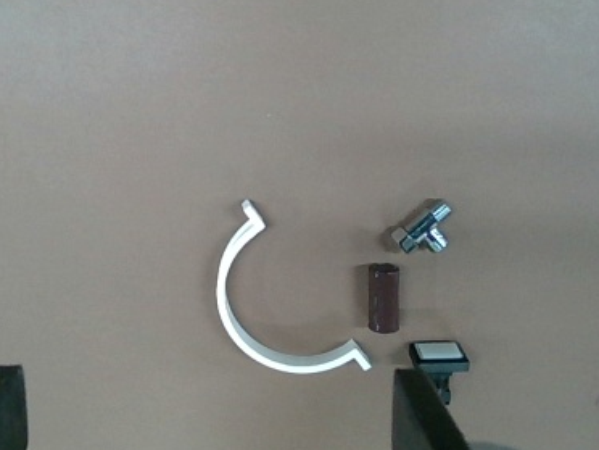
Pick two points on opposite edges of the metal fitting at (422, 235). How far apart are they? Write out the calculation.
True size ~ 5.7 cm
Edges: (406, 250), (452, 210)
Apparent size = sqrt((452 - 406)**2 + (250 - 210)**2) = 61 px
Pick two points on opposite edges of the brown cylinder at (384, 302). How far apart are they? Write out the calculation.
True size ~ 6.6 cm
Edges: (384, 263), (384, 333)
Apparent size = 333 - 263 = 70 px
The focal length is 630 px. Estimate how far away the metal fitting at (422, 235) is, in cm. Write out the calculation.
Distance from the camera = focal length * true size / apparent size = 630 * 5.7 / 61 = 58.9 cm
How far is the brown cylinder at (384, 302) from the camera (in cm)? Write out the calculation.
Distance from the camera = focal length * true size / apparent size = 630 * 6.6 / 70 = 59.4 cm
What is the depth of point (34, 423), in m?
0.633
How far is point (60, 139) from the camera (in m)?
0.588
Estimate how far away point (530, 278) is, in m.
0.607
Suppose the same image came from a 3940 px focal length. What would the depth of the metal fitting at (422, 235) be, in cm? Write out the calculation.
Distance from the camera = focal length * true size / apparent size = 3940 * 5.7 / 61 = 368.2 cm
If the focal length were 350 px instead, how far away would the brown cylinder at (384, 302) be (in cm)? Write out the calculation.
Distance from the camera = focal length * true size / apparent size = 350 * 6.6 / 70 = 33.0 cm
